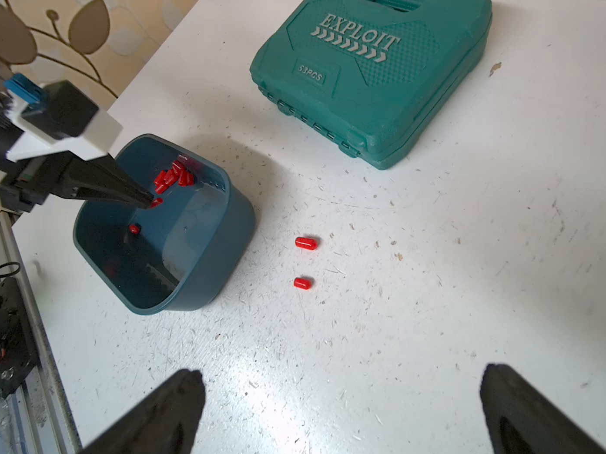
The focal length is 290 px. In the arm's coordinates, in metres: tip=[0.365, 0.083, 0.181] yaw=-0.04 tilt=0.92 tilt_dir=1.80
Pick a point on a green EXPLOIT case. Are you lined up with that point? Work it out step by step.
Green EXPLOIT case: pixel (374, 51)
Going straight down, the gripper lands at: (405, 370)
Gap right in the image ≈ 0.000 m
Gap up in the image ≈ 0.290 m
Image right, in the arm's axes = (cos(yaw), sin(yaw)) = (cos(-0.04), sin(-0.04)) = (0.999, -0.040)
Image up, in the arm's axes = (-sin(yaw), cos(yaw)) = (0.040, 0.999)
Move = gap right × image right + gap up × image up = 0.000 × (0.999, -0.040) + 0.290 × (0.040, 0.999) = (0.012, 0.290) m
Goal = tip + move = (0.365, 0.083) + (0.012, 0.290) = (0.377, 0.373) m
Distance to move = √(0.012² + 0.290²) = 0.290 m
Lined up (within 0.02 m)? 0.290 ≥ 0.02, so no
